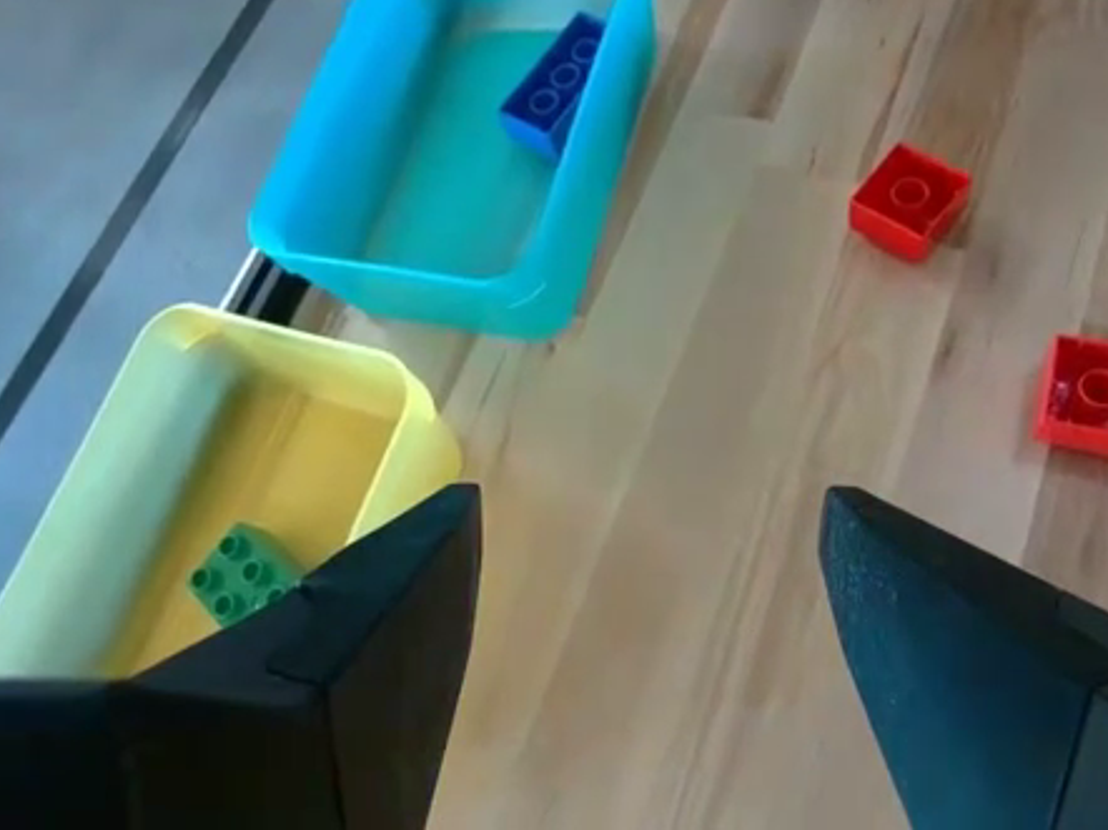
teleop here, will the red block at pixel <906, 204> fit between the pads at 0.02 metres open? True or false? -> False.
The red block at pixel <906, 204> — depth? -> Approx. 0.298 metres.
